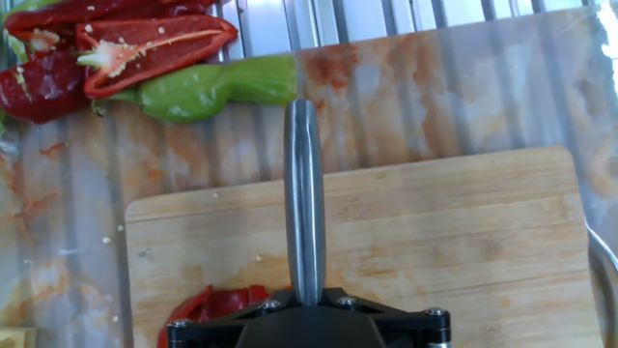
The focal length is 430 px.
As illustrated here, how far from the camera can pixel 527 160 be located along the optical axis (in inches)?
12.78

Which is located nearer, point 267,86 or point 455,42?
point 267,86

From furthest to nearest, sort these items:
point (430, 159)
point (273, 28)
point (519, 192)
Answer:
point (273, 28)
point (430, 159)
point (519, 192)

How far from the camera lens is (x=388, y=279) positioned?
318mm

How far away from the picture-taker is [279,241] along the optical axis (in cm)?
32.5

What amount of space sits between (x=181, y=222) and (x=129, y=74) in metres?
0.116

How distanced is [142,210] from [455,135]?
0.820 feet

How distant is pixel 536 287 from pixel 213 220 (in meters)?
0.239

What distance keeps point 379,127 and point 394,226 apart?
0.082 m

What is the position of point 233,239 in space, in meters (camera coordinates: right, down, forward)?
(-0.060, 0.044, 0.327)

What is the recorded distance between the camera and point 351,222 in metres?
0.324

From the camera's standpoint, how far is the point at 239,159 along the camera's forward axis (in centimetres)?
35.3

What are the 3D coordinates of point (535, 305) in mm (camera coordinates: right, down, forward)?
(158, 89, 310)

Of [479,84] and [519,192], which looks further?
[479,84]

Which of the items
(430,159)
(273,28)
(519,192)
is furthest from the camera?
(273,28)

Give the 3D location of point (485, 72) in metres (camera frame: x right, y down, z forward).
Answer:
(0.138, -0.086, 0.352)

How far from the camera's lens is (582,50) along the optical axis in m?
0.350

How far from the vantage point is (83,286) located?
0.345 m

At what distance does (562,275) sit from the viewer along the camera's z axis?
12.29 inches

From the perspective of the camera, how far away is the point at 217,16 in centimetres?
36.1

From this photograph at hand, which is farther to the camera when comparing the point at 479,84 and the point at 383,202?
the point at 479,84

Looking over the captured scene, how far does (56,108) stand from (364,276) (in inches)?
10.53

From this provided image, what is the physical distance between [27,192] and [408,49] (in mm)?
333
